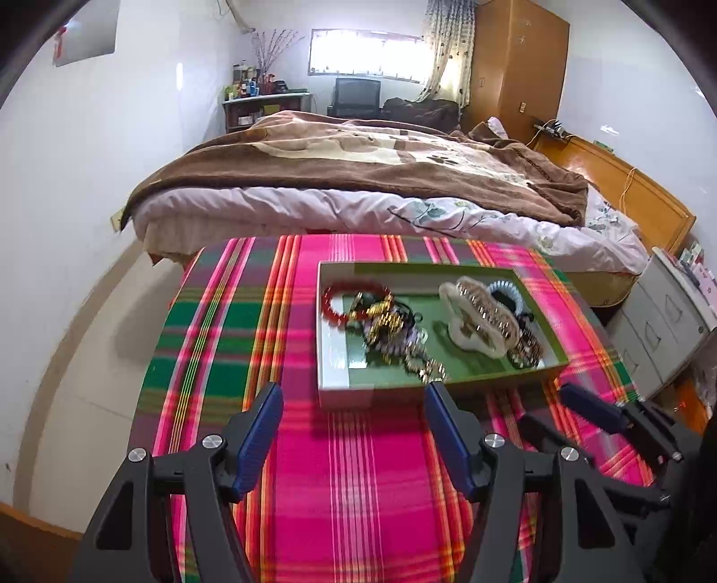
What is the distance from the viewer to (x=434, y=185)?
2.269 ft

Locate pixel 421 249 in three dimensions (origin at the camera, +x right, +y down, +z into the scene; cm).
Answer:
(9.4, -9.2, 37.7)

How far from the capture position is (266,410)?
3.90 inches

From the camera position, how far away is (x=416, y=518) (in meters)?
0.151

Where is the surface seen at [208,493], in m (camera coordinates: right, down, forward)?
(-0.038, 0.047, 0.053)

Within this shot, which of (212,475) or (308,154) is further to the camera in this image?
(308,154)

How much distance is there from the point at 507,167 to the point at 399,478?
1.577 meters

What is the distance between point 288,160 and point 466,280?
0.717m

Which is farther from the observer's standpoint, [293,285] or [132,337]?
[132,337]

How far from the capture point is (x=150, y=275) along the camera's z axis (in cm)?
105.9

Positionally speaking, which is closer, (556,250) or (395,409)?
(395,409)

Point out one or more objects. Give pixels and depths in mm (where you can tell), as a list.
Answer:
- shallow tray [341, 386]
- plaid tabletop [359, 471]: 175 mm
- red bead bracelet [334, 310]
- bed [359, 180]: 648 mm

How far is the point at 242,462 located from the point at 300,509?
0.119 m

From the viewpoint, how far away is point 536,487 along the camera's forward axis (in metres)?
0.061

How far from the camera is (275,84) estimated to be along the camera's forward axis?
1.806 m

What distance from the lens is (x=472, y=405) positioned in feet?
0.709

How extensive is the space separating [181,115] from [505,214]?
6.501 feet

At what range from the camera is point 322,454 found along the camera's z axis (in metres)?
0.182
